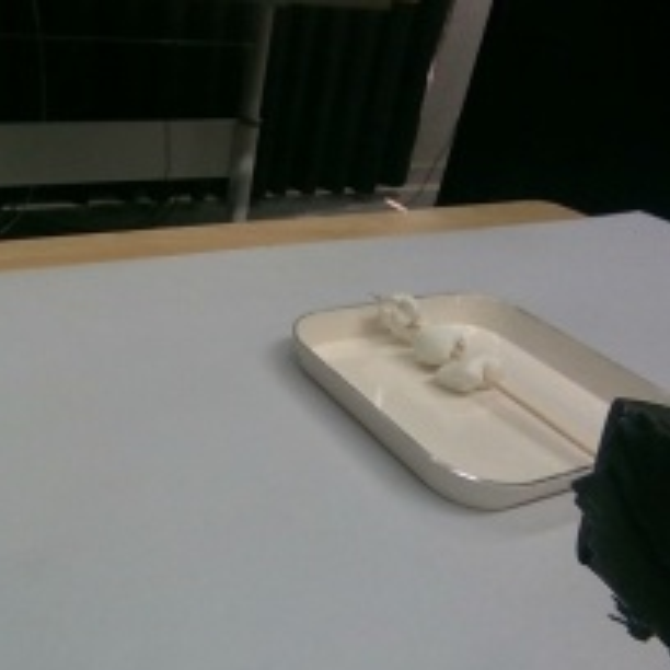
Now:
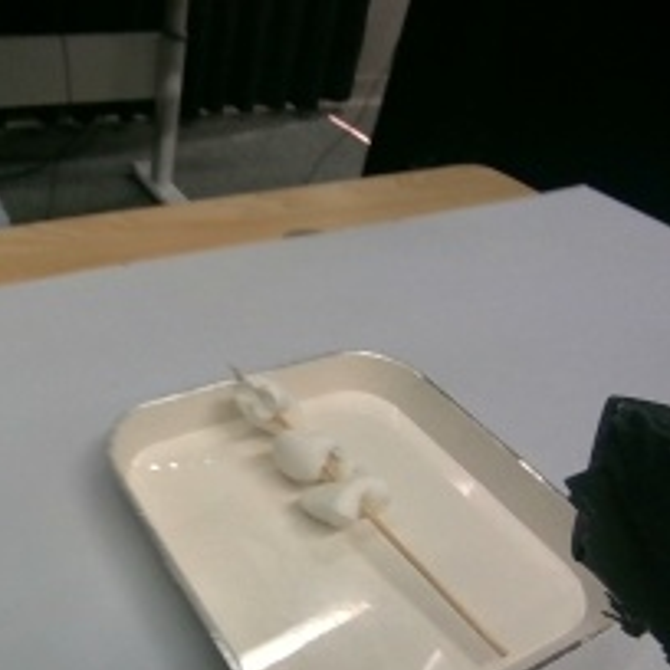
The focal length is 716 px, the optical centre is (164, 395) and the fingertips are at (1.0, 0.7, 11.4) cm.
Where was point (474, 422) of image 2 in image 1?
[564, 329]
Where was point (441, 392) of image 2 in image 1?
[536, 313]
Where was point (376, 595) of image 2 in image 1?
[503, 433]
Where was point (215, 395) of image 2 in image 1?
[362, 314]
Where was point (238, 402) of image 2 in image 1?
[382, 315]
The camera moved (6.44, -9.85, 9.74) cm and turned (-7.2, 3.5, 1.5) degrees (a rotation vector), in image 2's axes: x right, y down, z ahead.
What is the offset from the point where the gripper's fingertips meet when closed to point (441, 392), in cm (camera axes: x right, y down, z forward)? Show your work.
Same point in image 1: (536, 313)
Lens distortion: small
Without the rotation = (536, 313) rotated by (7.2, -3.5, -1.5) degrees = (486, 215)
Disparity in y = 215 - 392 = -177 px
Pixels from centre = 215 - 395 = -180 px
Depth = (focal length * move down - pixels from centre * move ahead) / disparity = (716 * (-9.85) - (-180) * 9.74) / (-177) = (-7052.6 - (-1753.2)) / (-177) = -5299.4 / (-177) = 29.9 cm
Right of the camera = (x - centre x) * depth / focal length = (441 - 164) * 29.9 / 716 = 11.6 cm
Down from the camera = (y - centre y) * depth / focal length = (392 - 395) * 29.9 / 716 = -0.1 cm
From the fingertips = (right, down, depth) - fingertips = (11.6, -0.1, 29.9) - (1.0, 0.7, 11.4) = (10.6, -0.8, 18.5) cm
Would closing now pinch that exact spot? no
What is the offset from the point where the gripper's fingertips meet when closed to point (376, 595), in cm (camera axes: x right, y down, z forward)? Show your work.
Same point in image 1: (503, 433)
Lens distortion: small
Without the rotation = (503, 433) rotated by (7.2, -3.5, -1.5) degrees = (451, 335)
Disparity in y = 335 - 595 = -260 px
Pixels from centre = 335 - 395 = -60 px
Depth = (focal length * move down - pixels from centre * move ahead) / disparity = (716 * (-9.85) - (-60) * 9.74) / (-260) = (-7052.6 - (-584.4)) / (-260) = -6468.2 / (-260) = 24.9 cm
Right of the camera = (x - centre x) * depth / focal length = (376 - 164) * 24.9 / 716 = 7.4 cm
Down from the camera = (y - centre y) * depth / focal length = (595 - 395) * 24.9 / 716 = 7.0 cm
From the fingertips = (right, down, depth) - fingertips = (7.4, 7.0, 24.9) - (1.0, 0.7, 11.4) = (6.4, 6.3, 13.5) cm
Would closing now pinch that exact spot? no
